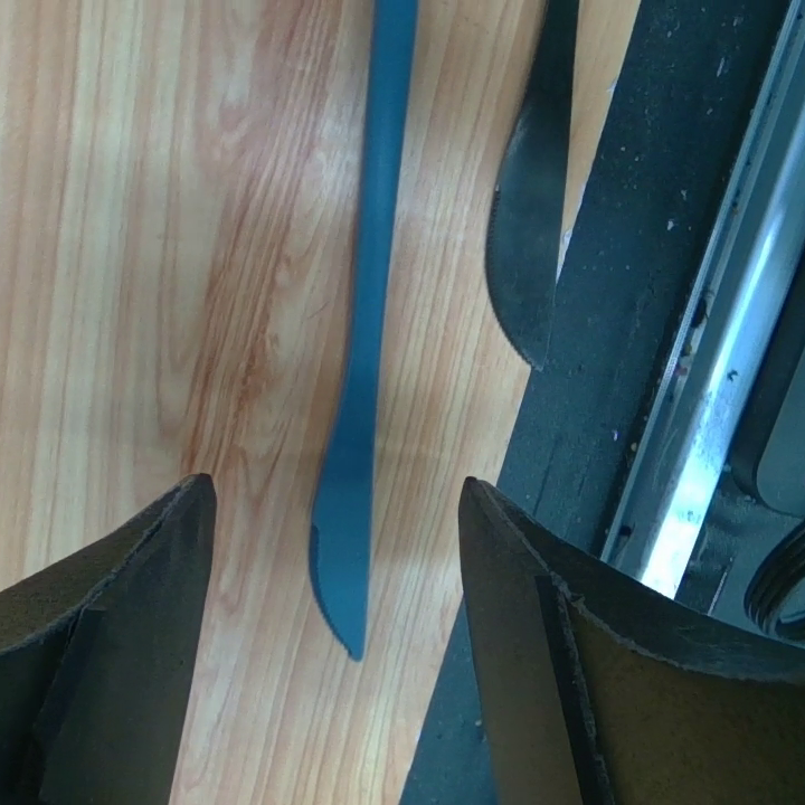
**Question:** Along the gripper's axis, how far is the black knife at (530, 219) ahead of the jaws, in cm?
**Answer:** 4.7

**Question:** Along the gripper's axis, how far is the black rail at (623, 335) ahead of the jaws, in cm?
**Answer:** 3.8

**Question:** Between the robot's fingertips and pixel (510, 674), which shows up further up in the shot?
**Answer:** The robot's fingertips

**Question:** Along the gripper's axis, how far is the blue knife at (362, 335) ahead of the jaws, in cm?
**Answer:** 3.1

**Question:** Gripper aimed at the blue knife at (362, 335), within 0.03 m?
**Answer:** Yes

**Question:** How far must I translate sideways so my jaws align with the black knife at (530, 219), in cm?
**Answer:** right by 4.0

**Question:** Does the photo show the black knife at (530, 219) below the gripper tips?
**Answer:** No

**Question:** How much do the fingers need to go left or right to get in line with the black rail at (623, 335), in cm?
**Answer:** right by 6.5

